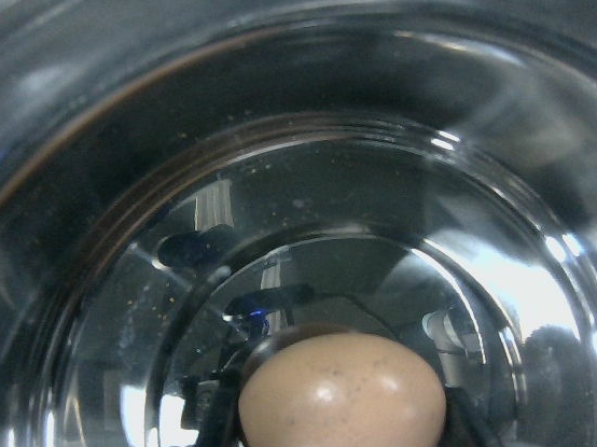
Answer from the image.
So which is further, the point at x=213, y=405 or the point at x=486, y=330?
the point at x=486, y=330

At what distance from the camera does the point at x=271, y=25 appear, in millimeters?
117 mm

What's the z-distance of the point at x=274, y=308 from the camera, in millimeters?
174 mm

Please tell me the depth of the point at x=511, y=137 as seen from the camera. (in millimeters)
148 mm

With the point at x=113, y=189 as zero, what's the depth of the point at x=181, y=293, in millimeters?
27 mm

